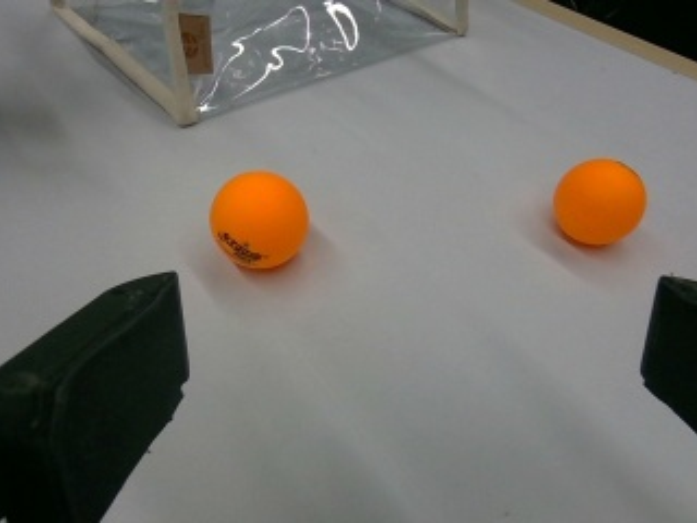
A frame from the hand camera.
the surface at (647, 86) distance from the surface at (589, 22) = 18.2cm
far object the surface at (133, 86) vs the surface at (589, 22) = the surface at (589, 22)
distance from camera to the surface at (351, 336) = 18.7cm
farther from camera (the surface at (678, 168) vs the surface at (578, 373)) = the surface at (678, 168)
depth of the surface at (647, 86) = 34.3cm
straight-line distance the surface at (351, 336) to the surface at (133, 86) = 23.4cm
